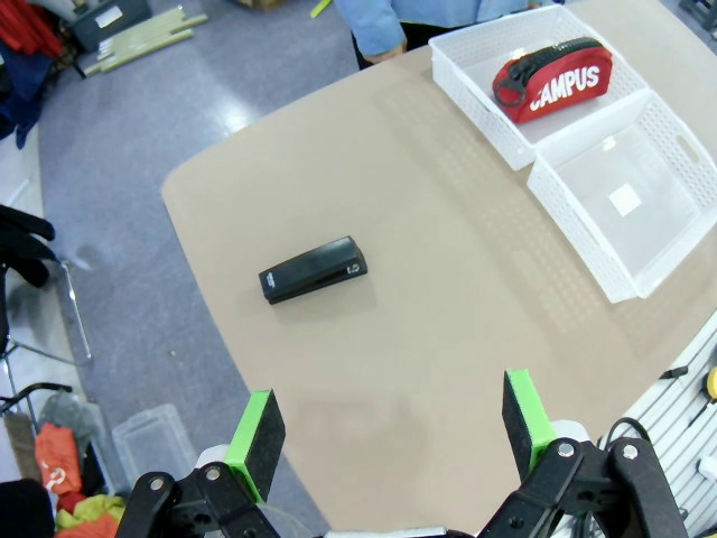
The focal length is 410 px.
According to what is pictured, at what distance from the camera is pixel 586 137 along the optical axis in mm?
475

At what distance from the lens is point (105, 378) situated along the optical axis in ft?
4.423

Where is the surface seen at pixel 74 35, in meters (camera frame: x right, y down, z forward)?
(-1.837, -1.543, 1.805)

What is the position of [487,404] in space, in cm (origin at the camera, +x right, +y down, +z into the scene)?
(14.2, 14.3, 42.1)

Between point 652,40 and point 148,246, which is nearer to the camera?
point 652,40

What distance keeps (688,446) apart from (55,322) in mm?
2113

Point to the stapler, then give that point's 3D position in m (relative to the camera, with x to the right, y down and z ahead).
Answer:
(315, 270), at (-0.047, -0.005, 0.430)

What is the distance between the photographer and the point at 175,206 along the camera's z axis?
51.2cm

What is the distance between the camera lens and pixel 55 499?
3.317 ft

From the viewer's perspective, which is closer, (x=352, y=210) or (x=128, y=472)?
(x=352, y=210)

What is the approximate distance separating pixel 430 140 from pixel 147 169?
5.139 ft

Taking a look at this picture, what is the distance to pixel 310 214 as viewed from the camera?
19.62 inches

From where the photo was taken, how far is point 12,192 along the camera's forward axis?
1651 millimetres

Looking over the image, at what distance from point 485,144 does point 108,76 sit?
2.359 m

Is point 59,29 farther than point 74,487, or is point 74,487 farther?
point 59,29

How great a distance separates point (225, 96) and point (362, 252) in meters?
1.637

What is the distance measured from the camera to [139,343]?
1388 mm

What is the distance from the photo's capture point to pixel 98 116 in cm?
177.6
